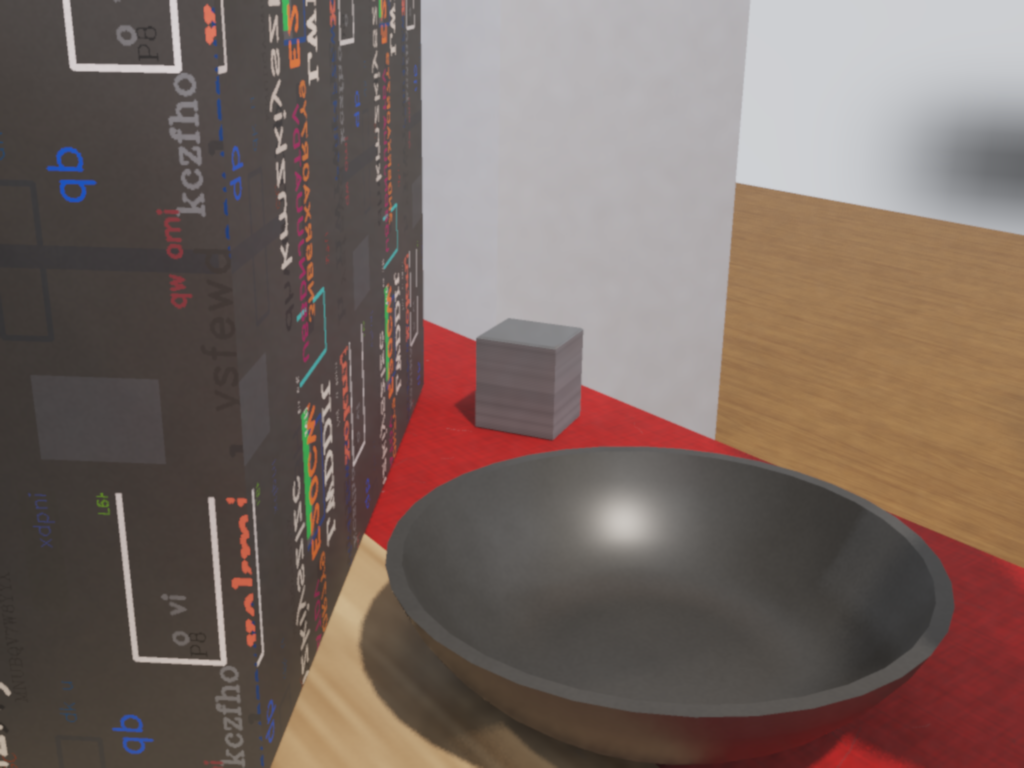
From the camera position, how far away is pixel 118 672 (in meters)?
0.181

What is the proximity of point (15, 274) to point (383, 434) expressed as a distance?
0.467 feet

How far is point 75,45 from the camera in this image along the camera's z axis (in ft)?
0.491

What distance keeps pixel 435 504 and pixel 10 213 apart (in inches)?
3.97

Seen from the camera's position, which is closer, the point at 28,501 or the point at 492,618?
the point at 28,501

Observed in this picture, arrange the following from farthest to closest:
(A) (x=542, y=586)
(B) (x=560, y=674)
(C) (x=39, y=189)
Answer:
(A) (x=542, y=586) → (B) (x=560, y=674) → (C) (x=39, y=189)

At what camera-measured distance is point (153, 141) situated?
15.3 cm

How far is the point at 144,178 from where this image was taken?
0.155m

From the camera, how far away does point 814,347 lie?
3144 millimetres

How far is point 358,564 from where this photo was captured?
0.849 ft

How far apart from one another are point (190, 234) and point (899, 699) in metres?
0.155

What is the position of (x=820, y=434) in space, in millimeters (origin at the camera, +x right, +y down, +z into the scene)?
(684, 112, 2525)

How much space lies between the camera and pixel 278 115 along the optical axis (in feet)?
0.592

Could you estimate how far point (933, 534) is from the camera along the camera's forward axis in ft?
0.932

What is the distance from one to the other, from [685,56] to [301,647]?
6.589ft

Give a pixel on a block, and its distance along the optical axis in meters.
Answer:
(528, 378), 0.335 meters

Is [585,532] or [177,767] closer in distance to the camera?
[177,767]

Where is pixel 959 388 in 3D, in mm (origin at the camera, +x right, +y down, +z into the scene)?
(1115, 11, 2837)
